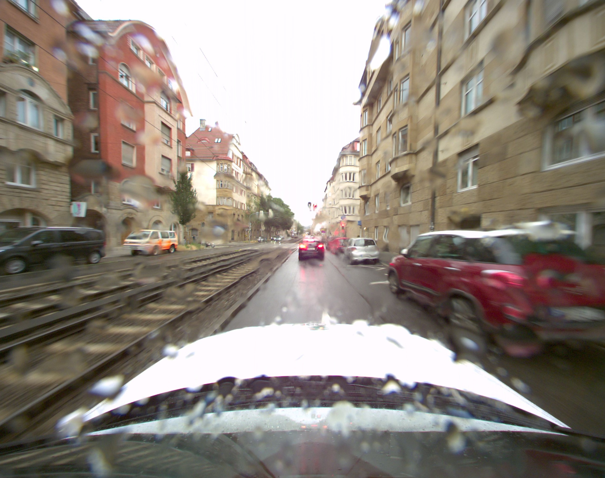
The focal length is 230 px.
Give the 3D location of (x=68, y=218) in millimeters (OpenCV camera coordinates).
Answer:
(-16009, -1276, 15197)

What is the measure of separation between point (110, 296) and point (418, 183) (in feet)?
50.2

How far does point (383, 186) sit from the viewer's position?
20.7 m

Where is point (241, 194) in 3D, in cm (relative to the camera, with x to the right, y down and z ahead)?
(-1562, -1035, 5447)

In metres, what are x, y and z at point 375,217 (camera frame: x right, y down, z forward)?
(6.98, -2.04, 22.88)

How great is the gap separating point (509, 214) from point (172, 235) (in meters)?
21.9

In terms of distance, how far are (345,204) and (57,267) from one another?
40.1 m

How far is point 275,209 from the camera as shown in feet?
223

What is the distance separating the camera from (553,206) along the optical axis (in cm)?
641

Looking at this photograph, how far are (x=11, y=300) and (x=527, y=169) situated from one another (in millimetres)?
14223

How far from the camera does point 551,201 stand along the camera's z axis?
20.8 feet

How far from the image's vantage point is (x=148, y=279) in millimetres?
7605

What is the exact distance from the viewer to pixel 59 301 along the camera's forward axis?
486cm

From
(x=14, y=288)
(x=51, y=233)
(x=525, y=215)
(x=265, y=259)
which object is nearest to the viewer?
(x=14, y=288)

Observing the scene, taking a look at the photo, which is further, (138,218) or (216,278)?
(138,218)

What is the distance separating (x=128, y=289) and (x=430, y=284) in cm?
781

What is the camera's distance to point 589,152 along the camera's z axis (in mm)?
6038

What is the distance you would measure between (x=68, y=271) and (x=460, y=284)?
13.7m

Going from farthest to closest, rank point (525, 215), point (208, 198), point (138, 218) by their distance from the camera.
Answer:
point (208, 198)
point (138, 218)
point (525, 215)

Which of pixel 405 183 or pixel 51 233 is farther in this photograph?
pixel 405 183

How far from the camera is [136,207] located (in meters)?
21.3

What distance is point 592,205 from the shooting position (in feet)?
18.2
